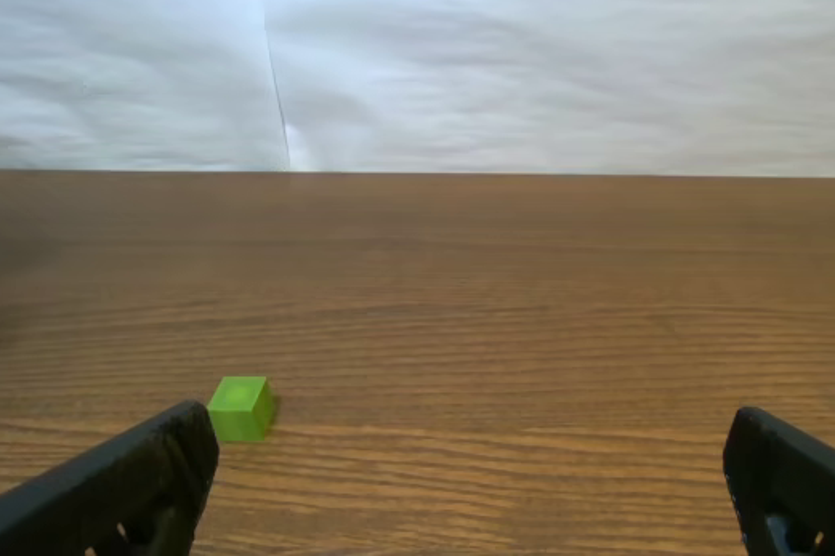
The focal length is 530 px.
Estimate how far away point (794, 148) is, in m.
0.609
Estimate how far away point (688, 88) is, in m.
0.575
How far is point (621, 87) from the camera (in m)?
0.577
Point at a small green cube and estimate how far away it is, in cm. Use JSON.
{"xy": [239, 406], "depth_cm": 28.8}
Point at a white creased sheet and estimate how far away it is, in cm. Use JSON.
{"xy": [114, 77], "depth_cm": 58.4}
